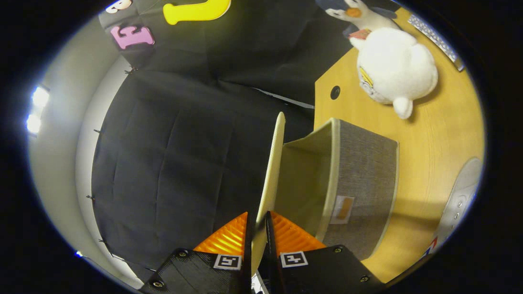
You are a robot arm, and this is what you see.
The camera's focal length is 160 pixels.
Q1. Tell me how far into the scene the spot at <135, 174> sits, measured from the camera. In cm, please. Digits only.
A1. 81

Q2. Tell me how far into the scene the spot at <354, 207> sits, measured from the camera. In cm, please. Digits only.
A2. 15

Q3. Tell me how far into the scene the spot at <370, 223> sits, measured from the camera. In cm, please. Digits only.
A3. 16

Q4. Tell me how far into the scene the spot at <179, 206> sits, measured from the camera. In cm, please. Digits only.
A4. 80

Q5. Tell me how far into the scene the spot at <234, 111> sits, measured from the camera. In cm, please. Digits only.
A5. 96

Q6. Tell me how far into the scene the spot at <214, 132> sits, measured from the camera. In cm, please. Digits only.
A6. 93

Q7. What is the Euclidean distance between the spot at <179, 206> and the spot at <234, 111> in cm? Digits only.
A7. 77

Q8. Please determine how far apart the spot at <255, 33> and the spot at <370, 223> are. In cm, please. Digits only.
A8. 74

